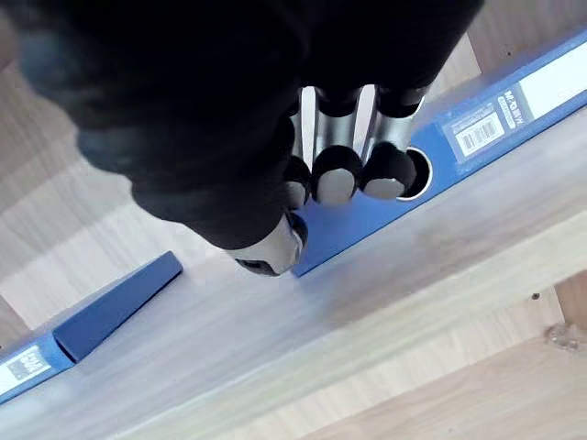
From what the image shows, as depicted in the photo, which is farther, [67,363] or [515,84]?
[67,363]

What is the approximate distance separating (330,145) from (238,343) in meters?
0.101

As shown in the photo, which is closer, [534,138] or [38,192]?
[534,138]

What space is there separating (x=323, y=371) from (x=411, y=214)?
10.4 centimetres

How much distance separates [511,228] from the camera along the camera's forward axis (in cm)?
9.7

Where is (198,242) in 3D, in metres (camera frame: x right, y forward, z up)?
(-0.134, 0.427, -0.017)

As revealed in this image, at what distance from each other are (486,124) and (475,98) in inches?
0.68

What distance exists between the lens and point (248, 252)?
0.300 ft

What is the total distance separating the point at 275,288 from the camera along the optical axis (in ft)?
0.569

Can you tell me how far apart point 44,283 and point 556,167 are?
24.51 inches

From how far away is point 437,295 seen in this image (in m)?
0.093

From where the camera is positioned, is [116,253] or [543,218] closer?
[543,218]

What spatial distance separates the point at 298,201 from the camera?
0.115 m

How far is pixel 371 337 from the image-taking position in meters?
0.099

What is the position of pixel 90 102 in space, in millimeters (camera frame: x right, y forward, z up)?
(-32, 46, 22)

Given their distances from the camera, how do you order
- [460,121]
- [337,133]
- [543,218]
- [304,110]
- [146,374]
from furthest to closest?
[304,110], [460,121], [146,374], [337,133], [543,218]

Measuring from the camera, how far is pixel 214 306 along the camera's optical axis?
0.656 ft

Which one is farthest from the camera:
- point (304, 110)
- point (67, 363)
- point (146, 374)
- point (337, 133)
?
point (304, 110)

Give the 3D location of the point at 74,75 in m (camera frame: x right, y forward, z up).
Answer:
(-0.033, 0.042, 0.024)

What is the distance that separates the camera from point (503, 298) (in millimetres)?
92

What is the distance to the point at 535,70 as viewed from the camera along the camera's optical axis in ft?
0.535

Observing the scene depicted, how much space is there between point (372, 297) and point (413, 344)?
0.021 meters

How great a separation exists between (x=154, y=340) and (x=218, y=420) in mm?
105
